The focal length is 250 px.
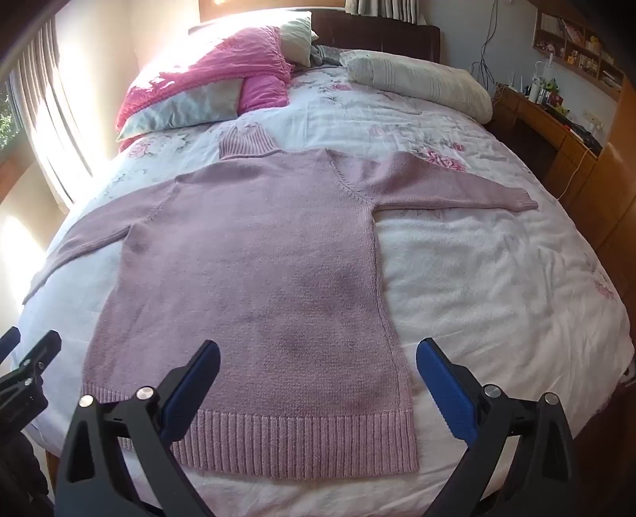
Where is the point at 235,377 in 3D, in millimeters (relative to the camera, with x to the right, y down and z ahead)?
(-90, 119, 240)

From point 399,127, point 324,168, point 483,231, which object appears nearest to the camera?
point 483,231

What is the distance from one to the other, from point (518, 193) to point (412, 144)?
31.8 cm

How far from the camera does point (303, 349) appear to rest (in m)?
0.264

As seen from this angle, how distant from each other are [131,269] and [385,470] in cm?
45.8

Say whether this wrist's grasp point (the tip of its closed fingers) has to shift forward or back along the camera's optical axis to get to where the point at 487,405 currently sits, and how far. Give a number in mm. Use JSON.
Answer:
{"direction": "back", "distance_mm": 72}

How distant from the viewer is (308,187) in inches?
16.42

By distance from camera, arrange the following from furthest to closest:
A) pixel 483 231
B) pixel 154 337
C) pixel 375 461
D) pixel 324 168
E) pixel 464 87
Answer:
pixel 464 87 → pixel 324 168 → pixel 483 231 → pixel 154 337 → pixel 375 461

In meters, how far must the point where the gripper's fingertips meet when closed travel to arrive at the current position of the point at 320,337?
0.149

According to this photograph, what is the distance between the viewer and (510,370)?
0.730 ft

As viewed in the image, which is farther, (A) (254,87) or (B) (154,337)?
(A) (254,87)

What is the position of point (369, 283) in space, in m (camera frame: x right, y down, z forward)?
(0.065, 0.017, 0.303)

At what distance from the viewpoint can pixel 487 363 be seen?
0.234 meters

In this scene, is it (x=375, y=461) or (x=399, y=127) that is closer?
(x=375, y=461)

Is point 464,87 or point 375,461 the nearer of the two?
point 375,461

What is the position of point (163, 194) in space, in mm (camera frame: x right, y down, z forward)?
(-343, -168, 445)

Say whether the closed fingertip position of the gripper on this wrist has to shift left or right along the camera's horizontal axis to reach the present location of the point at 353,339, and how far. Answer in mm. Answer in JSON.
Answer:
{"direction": "right", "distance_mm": 41}

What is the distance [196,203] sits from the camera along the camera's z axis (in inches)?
16.82

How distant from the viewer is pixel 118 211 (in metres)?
0.401

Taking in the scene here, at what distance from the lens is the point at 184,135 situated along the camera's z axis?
1.959 feet

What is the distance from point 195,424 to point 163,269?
234 millimetres

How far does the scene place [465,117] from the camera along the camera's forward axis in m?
0.791

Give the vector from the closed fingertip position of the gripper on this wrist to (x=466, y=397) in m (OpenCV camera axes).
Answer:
(0.051, 0.008, -0.065)

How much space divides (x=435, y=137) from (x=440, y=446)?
0.760 m

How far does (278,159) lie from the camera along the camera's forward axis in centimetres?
47.0

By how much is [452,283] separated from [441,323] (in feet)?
0.215

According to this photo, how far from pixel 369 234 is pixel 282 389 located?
229mm
